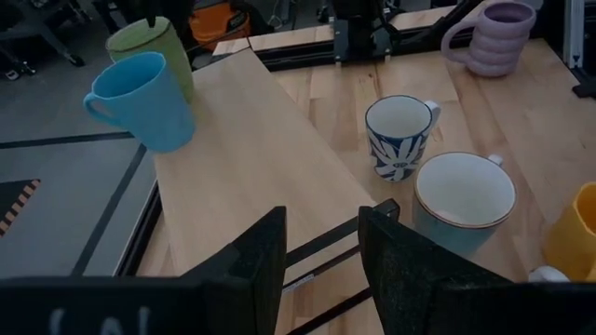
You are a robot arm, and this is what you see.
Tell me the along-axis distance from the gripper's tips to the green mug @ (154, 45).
~0.309 meters.
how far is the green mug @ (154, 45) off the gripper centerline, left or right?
0.195 meters left.
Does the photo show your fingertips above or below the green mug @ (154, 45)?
Below.
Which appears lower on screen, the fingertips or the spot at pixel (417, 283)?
The spot at pixel (417, 283).
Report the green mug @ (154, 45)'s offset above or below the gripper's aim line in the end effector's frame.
0.075 meters up.
